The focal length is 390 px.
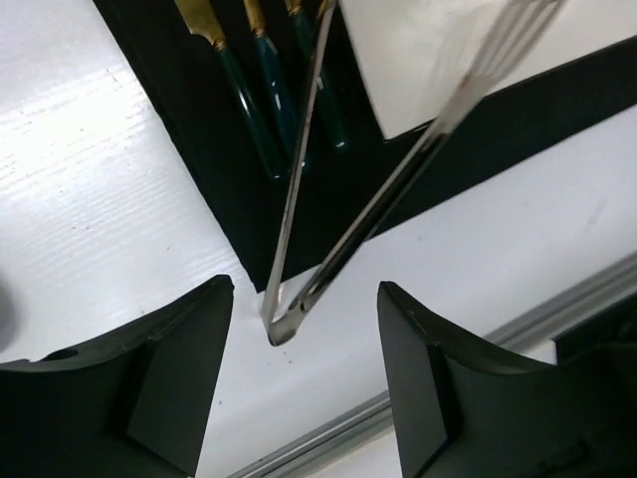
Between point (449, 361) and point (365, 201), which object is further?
point (365, 201)

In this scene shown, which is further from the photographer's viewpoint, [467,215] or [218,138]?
[467,215]

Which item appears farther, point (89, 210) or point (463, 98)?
point (463, 98)

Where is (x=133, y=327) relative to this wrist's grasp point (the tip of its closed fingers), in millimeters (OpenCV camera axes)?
(-39, 4, -54)

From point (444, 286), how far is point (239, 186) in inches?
7.88

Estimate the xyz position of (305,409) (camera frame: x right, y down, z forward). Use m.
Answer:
(-0.012, 0.150, 0.349)

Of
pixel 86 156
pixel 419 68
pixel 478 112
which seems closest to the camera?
pixel 86 156

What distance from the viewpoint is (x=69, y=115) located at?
0.690 feet

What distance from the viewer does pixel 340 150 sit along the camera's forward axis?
253 millimetres

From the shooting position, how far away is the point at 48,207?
0.225 meters

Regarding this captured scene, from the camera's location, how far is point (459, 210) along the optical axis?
31.4cm

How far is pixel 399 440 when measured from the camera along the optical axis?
107 mm

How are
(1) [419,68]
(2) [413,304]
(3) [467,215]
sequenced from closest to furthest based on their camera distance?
(2) [413,304] < (1) [419,68] < (3) [467,215]

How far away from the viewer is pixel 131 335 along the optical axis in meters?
0.089

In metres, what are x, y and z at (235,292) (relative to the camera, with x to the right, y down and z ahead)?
(-0.060, 0.036, 0.283)

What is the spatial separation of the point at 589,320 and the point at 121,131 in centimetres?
46.1

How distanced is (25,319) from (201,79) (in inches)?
7.37

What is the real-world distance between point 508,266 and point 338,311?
0.539 feet

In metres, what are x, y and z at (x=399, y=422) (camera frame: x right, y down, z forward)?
(0.023, 0.050, 0.108)

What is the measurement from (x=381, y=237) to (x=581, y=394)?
26.5 centimetres

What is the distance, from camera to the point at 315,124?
0.793 ft

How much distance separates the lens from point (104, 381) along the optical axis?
2.50 inches

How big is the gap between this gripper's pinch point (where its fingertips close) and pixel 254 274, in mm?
131

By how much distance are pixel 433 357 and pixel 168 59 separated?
0.204 metres

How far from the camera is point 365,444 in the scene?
1.257 ft

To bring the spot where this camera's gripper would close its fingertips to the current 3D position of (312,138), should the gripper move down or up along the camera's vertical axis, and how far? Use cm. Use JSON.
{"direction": "up", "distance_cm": 8.1}

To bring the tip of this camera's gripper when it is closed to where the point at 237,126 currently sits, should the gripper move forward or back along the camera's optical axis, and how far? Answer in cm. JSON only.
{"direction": "forward", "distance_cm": 8.0}
